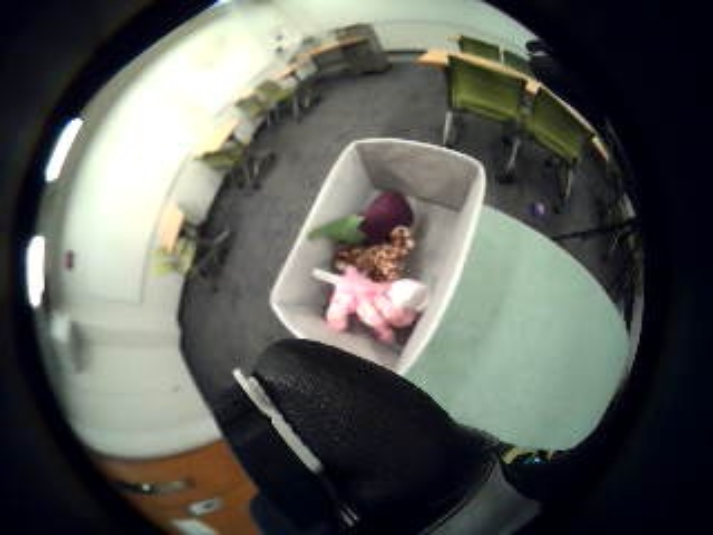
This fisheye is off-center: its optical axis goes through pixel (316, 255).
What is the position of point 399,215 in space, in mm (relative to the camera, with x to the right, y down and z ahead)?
(158, -79, 307)

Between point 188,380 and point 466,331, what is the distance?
3.058m

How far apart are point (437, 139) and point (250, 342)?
7.807 ft

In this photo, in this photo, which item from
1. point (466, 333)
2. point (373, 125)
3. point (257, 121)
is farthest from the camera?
point (257, 121)

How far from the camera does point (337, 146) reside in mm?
1468

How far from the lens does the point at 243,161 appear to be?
5.657 feet

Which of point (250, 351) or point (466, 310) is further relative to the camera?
point (250, 351)

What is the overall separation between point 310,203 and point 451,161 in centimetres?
129.7

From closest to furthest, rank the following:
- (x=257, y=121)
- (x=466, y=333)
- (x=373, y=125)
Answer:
(x=466, y=333), (x=373, y=125), (x=257, y=121)

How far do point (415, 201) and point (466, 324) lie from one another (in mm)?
284

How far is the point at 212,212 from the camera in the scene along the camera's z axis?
7.368 ft

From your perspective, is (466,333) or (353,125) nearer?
(466,333)

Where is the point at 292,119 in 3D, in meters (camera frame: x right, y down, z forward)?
(-0.332, -1.893, 1.970)

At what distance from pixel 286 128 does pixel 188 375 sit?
378.1 centimetres

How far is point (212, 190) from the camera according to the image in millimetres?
2133

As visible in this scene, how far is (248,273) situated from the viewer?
161.0 centimetres

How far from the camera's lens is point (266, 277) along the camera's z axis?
1484 millimetres

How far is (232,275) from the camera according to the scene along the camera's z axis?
1721mm

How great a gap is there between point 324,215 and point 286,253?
114.1 cm

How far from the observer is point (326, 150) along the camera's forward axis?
1.519m

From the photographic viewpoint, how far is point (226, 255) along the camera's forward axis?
1.859 m

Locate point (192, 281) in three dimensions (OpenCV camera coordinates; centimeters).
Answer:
(-180.8, 37.5, 215.6)

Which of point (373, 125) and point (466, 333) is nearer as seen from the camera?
point (466, 333)
